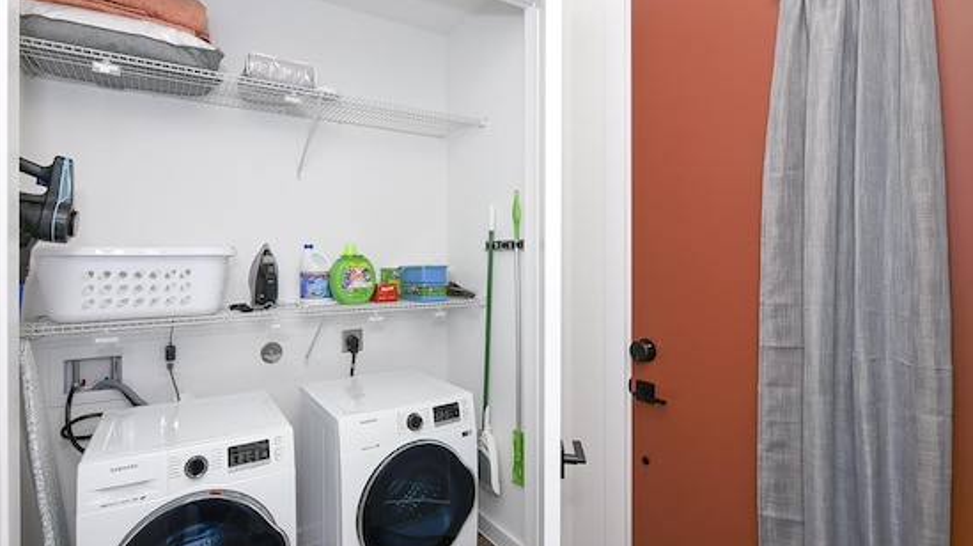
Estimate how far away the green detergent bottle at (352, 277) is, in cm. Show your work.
Edges: (352, 244), (352, 304)
Physical size ≈ 27.1 cm
Size in pixels = 304 − 244 = 60 px
Focal length ≈ 440 px
Distance = focal length × physical size / size in pixels = 440 × 27.1 / 60 = 198.7 cm
